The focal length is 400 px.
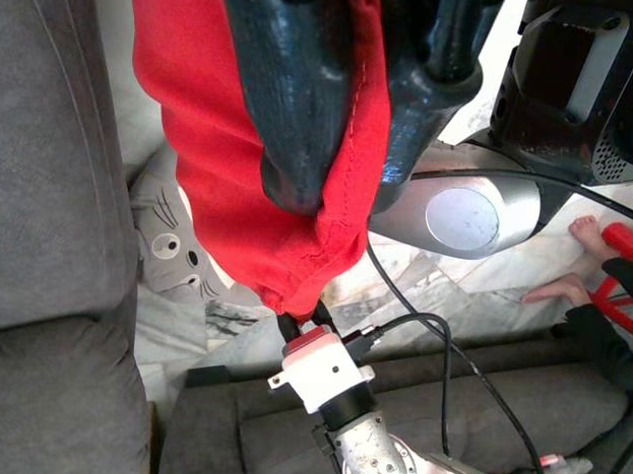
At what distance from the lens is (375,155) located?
0.06 m

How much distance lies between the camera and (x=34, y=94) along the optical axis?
0.39 meters

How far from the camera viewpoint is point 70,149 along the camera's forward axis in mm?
442

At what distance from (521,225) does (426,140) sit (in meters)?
0.27

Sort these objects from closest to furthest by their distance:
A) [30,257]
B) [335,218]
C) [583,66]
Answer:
[335,218], [583,66], [30,257]

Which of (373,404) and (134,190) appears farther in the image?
(134,190)

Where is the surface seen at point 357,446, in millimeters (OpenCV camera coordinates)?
(30, 154, 297)

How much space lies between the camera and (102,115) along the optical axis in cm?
48.7

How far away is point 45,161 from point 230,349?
1004 mm

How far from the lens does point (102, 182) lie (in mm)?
500

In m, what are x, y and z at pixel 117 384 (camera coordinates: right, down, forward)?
(-0.259, 0.192, 0.525)

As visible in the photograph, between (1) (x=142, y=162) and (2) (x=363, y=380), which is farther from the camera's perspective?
(1) (x=142, y=162)

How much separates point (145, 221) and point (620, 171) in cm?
80.3

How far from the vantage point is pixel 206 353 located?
130.1 cm

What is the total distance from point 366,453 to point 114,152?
1.560ft

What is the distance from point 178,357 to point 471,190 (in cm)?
120.9

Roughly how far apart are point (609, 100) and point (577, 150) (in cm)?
3.5

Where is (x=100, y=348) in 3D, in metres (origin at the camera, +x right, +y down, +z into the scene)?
(-0.281, 0.145, 0.524)

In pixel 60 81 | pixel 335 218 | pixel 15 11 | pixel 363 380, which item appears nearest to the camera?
pixel 335 218

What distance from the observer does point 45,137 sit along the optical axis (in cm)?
41.4

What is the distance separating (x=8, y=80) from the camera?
1.209ft

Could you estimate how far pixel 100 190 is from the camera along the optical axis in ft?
1.64
